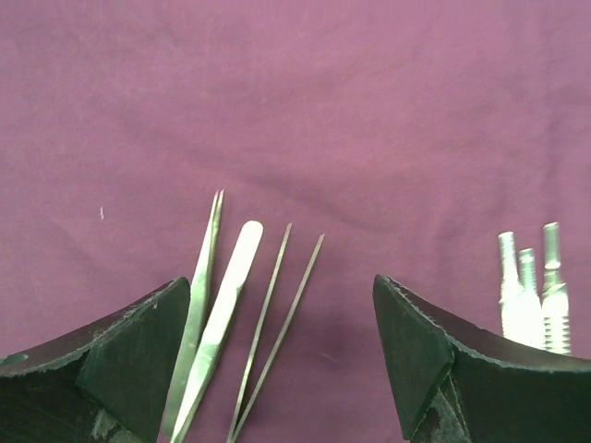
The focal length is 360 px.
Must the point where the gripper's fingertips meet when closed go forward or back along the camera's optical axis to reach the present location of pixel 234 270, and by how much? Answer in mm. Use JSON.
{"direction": "forward", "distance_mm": 34}

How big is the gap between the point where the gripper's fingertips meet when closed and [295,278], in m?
0.04

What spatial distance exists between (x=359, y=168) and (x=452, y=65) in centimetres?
6.9

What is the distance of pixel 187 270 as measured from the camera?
186 millimetres

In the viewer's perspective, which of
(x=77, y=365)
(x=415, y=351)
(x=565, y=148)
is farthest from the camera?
(x=565, y=148)

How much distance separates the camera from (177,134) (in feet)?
0.61

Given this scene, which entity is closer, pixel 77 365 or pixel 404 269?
pixel 77 365

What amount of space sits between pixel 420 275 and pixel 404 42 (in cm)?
11.7

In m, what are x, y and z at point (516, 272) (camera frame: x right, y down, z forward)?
(0.106, 0.024, 0.175)

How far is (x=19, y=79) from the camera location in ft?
0.63

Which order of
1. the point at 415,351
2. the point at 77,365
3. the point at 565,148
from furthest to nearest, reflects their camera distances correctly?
the point at 565,148 > the point at 415,351 > the point at 77,365

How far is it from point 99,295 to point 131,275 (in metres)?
0.02

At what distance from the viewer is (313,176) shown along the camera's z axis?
182 mm

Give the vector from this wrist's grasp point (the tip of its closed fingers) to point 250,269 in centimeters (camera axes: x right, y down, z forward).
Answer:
(-1.8, -0.2, 3.5)

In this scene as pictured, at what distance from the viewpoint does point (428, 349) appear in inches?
3.53

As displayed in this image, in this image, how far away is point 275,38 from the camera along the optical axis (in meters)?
0.18

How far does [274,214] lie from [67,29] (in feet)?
0.49

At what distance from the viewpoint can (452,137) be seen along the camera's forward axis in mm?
178

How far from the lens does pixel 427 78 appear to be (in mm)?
179

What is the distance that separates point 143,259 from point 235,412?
0.09m

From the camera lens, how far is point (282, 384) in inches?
7.18

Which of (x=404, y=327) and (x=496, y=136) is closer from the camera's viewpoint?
(x=404, y=327)

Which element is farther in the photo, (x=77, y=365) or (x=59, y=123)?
(x=59, y=123)

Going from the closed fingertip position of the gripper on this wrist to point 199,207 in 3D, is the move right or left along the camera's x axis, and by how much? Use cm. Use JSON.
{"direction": "left", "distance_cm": 4.5}

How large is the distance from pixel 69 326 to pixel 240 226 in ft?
0.35

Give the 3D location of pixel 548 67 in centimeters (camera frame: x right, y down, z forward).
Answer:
(12.2, -7.7, 17.5)

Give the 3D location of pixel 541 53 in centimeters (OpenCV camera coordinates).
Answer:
(11.8, -8.5, 17.6)
